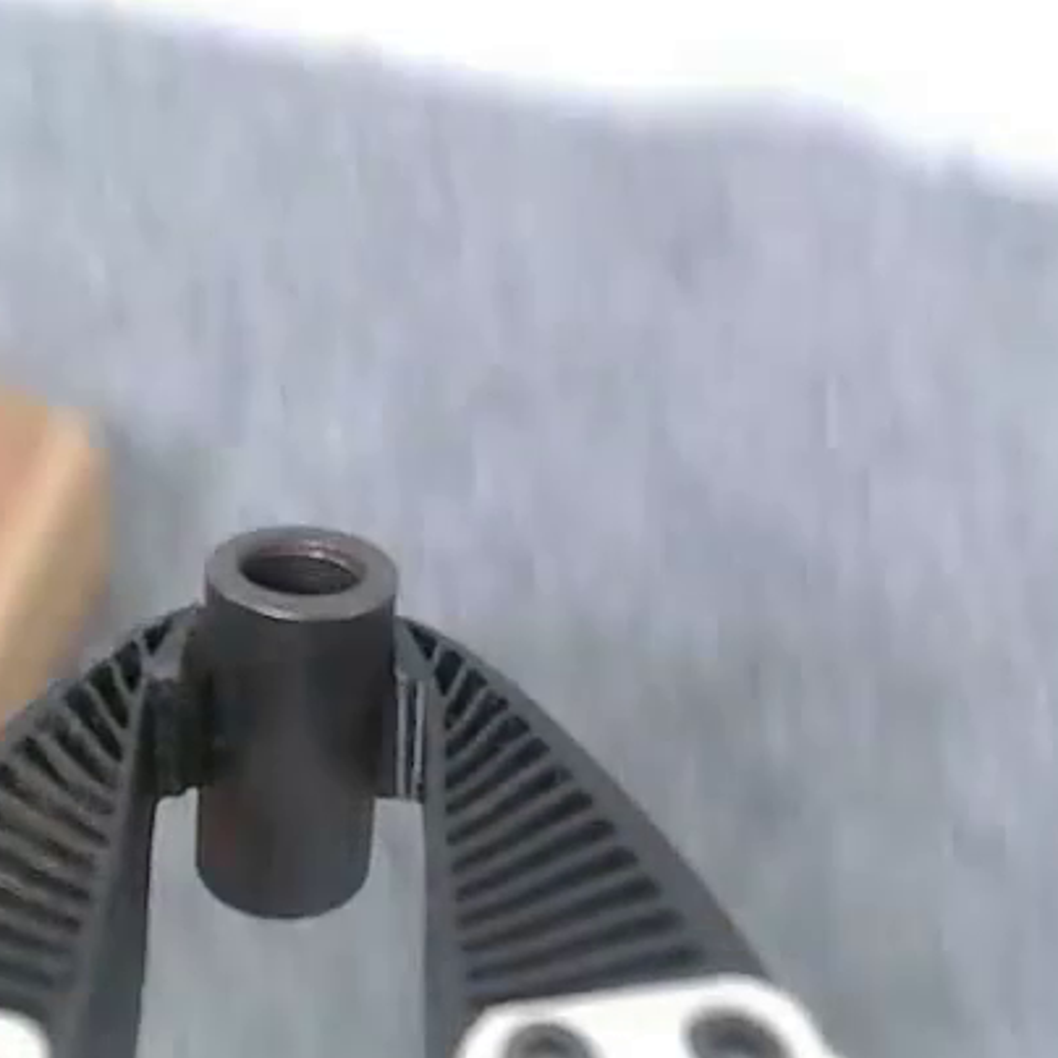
What's the distance to the dark sleeve from the camera position in m? Roughly is fine. Number only. 0.11
Give the true size of the dark sleeve along its longest axis. (Unit: m) Roughly is fine. Number only. 0.04
I need the width of the dark sleeve. (Unit: m) Roughly is fine. Number only. 0.02
